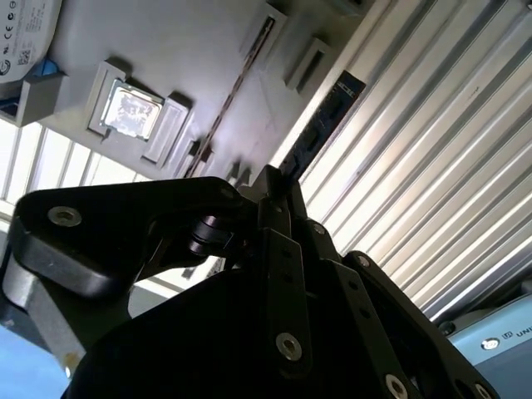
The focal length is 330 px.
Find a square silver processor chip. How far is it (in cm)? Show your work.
Location: (131, 111)
Edges: (121, 133), (140, 90)
Apparent size = √((140 - 121)² + (133 - 90)²) = 47 px
True size ≈ 3.5 cm
Distance = focal length × true size / apparent size = 330 × 3.5 / 47 = 24.6 cm
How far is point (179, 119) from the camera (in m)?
0.238
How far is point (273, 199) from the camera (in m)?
0.129
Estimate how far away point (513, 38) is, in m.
0.222
